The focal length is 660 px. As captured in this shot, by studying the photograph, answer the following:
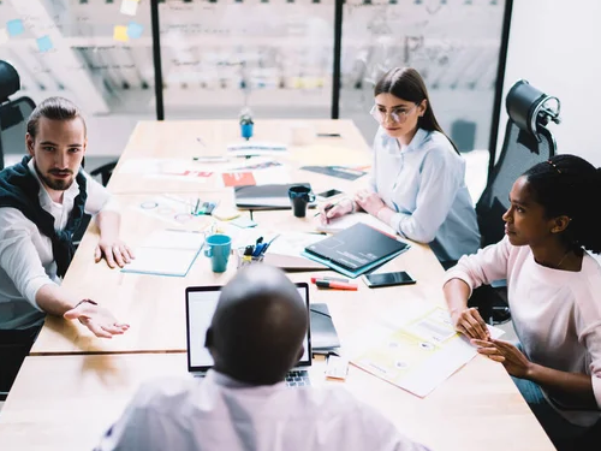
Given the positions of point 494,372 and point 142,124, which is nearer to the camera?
point 494,372

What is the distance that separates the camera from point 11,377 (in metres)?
1.82

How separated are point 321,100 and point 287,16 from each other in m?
0.61

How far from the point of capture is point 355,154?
328cm

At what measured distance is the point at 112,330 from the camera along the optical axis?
62.6 inches

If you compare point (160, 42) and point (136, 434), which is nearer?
point (136, 434)

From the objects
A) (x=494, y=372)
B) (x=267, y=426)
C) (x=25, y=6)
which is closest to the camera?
(x=267, y=426)

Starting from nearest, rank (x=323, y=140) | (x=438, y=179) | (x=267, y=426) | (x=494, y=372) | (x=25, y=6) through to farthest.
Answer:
1. (x=267, y=426)
2. (x=494, y=372)
3. (x=438, y=179)
4. (x=323, y=140)
5. (x=25, y=6)

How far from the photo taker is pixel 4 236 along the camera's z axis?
180 cm

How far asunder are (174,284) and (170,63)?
9.44 feet

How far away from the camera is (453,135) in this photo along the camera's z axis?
4.82 m

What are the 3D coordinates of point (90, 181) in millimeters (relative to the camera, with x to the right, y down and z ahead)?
(-764, -162, 2393)

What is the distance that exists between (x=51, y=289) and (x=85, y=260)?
13.6 inches

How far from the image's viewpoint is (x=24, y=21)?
4.25 meters

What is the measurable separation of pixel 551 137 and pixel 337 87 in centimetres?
235

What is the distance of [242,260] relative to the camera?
6.45ft

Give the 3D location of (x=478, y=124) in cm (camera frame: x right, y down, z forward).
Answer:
(127, -72, 475)

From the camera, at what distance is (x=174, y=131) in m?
3.67

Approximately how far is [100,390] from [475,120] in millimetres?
3899

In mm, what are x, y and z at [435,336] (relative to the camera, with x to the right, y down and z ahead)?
(333, 272, 1641)

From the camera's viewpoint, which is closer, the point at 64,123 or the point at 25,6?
the point at 64,123

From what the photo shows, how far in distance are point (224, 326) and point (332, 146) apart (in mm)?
2599

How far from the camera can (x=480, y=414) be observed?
1.36 metres
